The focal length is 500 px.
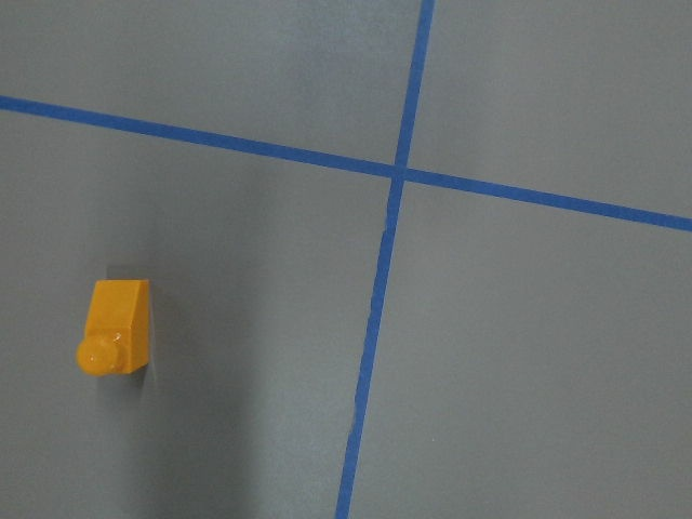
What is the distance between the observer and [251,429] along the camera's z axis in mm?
381

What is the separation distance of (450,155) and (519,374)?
0.182m

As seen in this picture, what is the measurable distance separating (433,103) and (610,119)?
0.475 feet

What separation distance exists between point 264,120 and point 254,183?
0.049m

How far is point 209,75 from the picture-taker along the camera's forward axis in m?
0.380

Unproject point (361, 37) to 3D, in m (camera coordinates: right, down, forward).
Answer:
(0.011, -0.171, 0.387)

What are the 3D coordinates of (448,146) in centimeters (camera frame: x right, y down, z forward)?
(7.9, -8.7, 39.2)

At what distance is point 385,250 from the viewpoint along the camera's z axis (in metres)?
0.388

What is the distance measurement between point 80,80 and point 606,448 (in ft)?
1.633

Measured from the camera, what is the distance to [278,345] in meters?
0.383

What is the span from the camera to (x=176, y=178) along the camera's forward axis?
1.240ft

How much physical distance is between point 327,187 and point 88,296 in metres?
0.197

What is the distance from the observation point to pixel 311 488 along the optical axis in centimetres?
38.4

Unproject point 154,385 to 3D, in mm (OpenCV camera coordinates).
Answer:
(-146, 96, 377)

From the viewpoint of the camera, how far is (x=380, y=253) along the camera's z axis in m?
0.388

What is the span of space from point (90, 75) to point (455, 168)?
0.938 ft

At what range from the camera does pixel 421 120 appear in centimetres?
39.0

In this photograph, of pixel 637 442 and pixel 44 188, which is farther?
pixel 637 442

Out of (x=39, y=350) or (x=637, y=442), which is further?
(x=637, y=442)

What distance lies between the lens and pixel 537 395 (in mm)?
396
